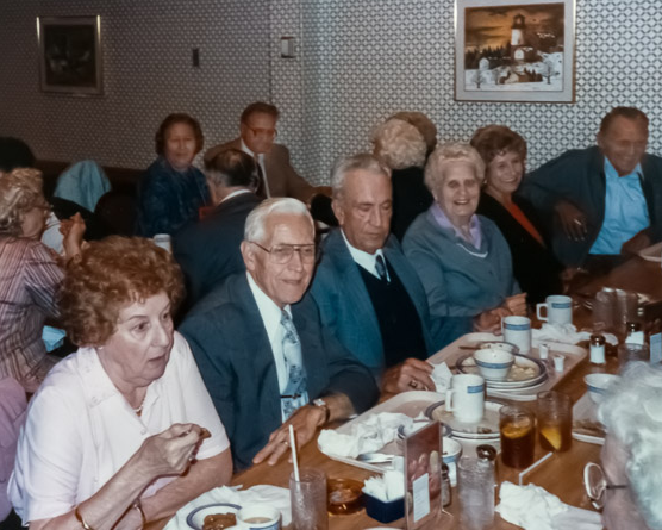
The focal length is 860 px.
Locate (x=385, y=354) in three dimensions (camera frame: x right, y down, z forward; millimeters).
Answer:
(205, 339, 3278)

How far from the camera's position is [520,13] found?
19.8 ft

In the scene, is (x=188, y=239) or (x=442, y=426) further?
(x=188, y=239)

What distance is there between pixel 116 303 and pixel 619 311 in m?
2.00

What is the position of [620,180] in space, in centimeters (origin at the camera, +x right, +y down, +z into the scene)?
(186, -54, 556)

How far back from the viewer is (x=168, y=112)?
24.9 ft

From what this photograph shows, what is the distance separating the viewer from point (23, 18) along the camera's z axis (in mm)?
8322

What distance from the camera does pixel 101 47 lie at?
25.9 feet

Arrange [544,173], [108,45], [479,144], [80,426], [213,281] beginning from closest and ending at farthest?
1. [80,426]
2. [213,281]
3. [479,144]
4. [544,173]
5. [108,45]

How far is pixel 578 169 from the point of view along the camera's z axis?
5.72 metres

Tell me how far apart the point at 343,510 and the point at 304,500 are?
0.16 m

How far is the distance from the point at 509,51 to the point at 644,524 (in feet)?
17.1

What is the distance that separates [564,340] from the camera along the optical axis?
3.17m

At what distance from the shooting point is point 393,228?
15.5 ft

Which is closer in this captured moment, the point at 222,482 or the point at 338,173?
the point at 222,482

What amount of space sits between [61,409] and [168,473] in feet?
0.95

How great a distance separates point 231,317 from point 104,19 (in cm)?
601

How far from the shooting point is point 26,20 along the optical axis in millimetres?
8314

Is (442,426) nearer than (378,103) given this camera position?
Yes

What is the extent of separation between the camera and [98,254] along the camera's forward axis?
6.93 ft

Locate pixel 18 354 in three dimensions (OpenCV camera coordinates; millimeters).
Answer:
(-1323, 378, 3648)

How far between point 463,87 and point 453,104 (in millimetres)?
152

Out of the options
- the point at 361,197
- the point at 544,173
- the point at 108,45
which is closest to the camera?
the point at 361,197
